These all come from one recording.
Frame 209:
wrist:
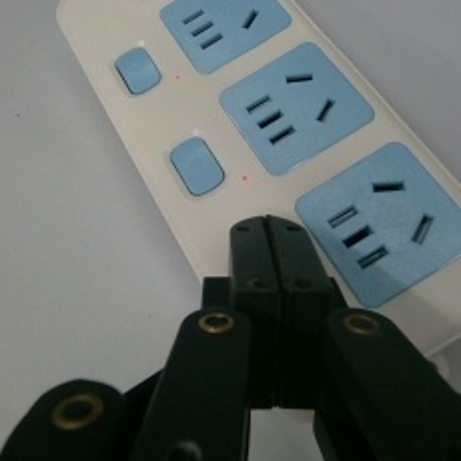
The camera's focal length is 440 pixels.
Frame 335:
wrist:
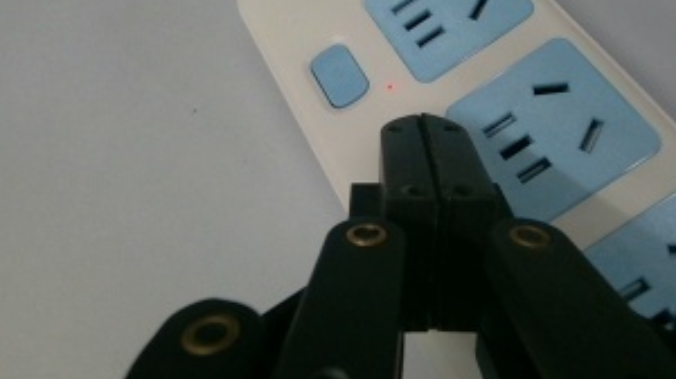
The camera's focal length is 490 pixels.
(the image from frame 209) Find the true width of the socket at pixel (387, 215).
Approx. 3.4 cm
